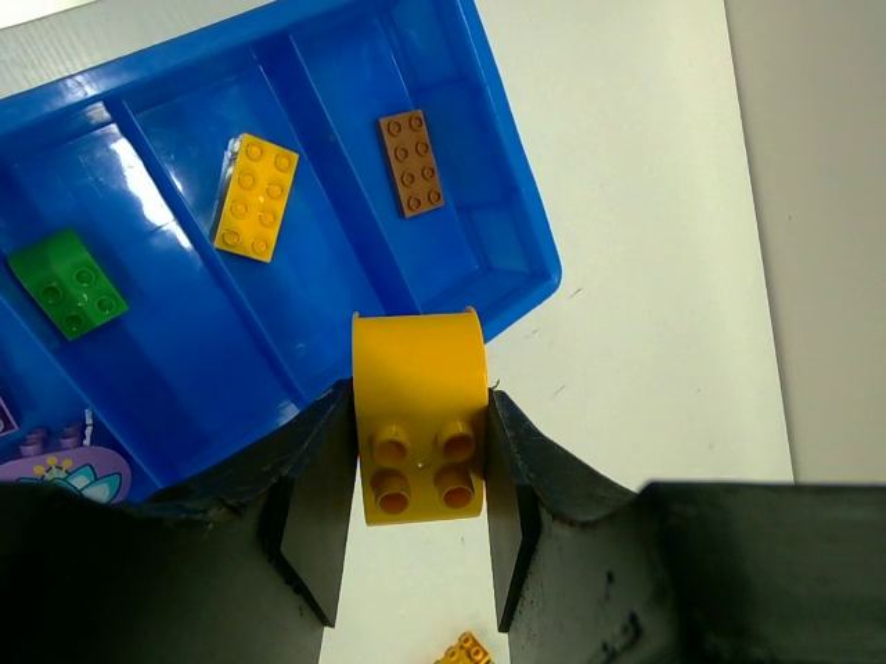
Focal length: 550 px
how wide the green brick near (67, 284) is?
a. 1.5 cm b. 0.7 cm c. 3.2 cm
c
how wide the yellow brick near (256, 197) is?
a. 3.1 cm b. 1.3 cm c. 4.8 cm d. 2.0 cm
a
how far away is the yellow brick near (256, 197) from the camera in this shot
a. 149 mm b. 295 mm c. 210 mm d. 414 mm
b
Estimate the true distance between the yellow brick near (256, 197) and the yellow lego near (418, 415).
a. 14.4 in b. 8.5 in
b
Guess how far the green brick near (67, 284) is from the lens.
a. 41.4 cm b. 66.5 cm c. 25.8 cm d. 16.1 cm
c
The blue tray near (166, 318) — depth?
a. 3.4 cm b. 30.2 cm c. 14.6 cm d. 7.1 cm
b
